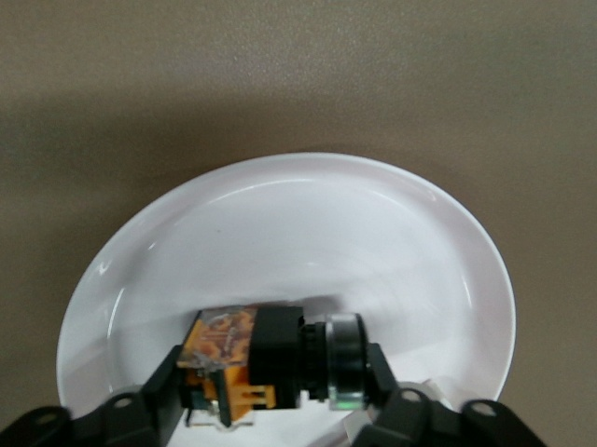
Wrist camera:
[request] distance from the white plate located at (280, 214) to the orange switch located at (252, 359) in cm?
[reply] 5.3
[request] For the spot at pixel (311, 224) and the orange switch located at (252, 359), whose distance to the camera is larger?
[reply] spot at pixel (311, 224)
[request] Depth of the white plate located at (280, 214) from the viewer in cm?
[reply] 13.8
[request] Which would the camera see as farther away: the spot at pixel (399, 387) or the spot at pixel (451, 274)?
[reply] spot at pixel (451, 274)
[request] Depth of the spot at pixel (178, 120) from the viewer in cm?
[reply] 12.6
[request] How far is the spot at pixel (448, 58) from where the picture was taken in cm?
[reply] 13.3
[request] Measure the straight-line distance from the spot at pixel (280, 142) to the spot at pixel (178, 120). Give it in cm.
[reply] 3.7
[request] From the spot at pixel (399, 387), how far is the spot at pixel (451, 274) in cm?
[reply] 6.1
